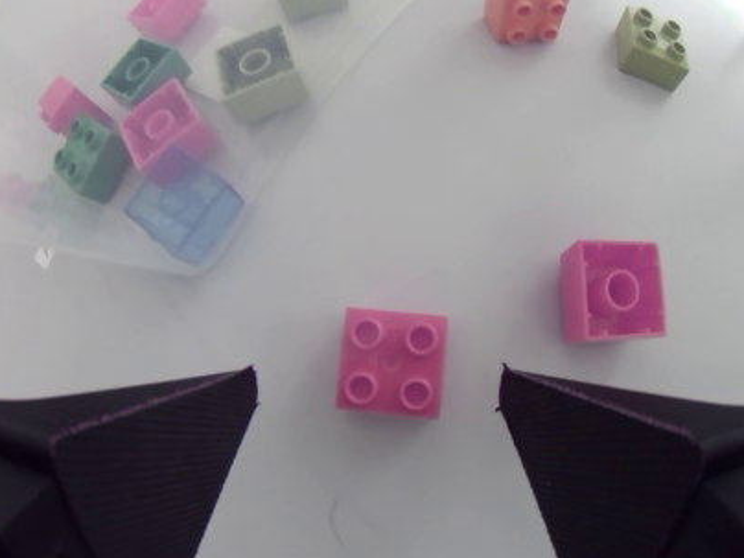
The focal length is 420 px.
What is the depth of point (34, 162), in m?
0.182
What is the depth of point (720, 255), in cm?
13.3
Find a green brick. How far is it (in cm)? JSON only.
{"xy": [649, 45], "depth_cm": 13.5}
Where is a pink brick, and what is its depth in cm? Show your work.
Pixel: (391, 341)
Endpoints: (387, 412), (397, 311)
Span in pixels = sqrt((397 - 387)^2 + (412 - 311)^2) = 101 px
Physical span ≈ 3.0 cm
Distance from the camera = focal length * physical span / span in pixels = 420 * 3.0 / 101 = 12.5 cm
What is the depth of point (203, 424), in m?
0.078
